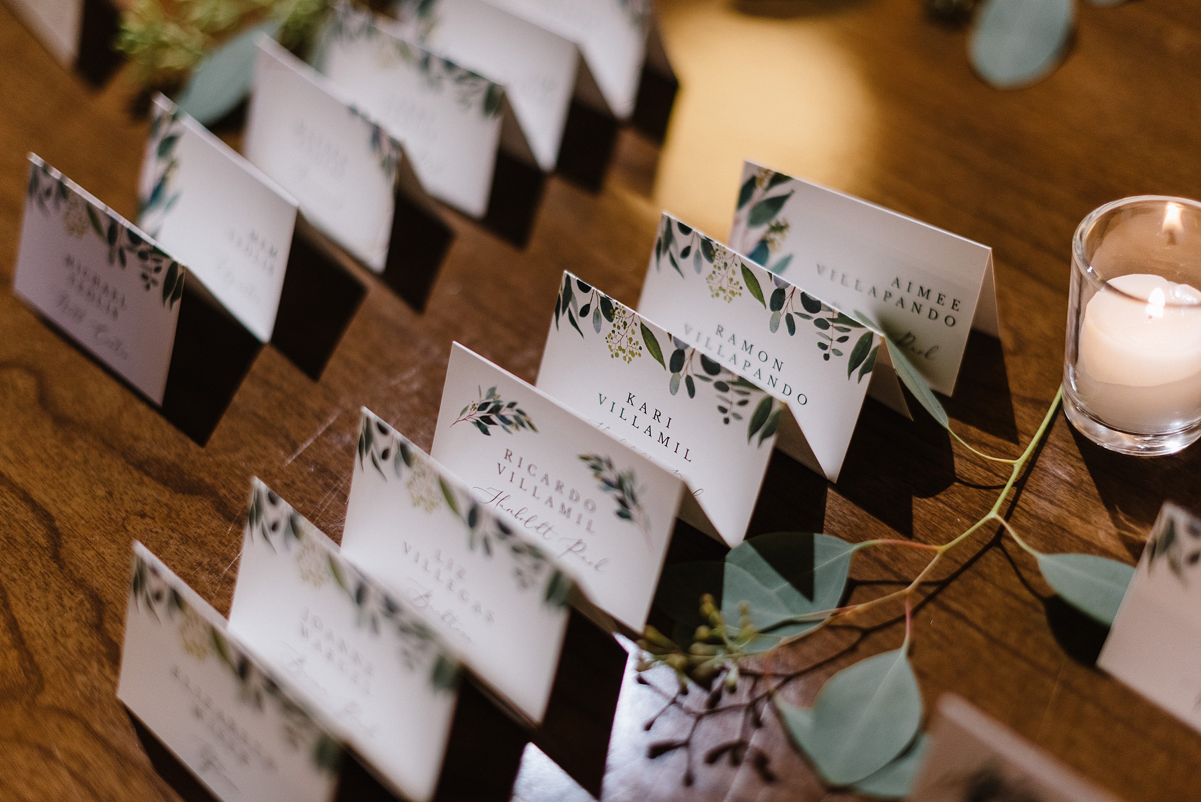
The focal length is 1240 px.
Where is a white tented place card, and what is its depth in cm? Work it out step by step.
Position in the image: (458, 566)
Endpoints: (359, 426), (554, 678)
Span in the image = √((554 - 359)² + (678 - 426)²) = 319 px
Actual span ≈ 9.3 cm
Depth = focal length · actual span / span in the image = 1240 · 9.3 / 319 = 36.2 cm
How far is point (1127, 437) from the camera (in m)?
0.411
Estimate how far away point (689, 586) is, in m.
0.391
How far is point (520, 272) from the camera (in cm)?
49.9
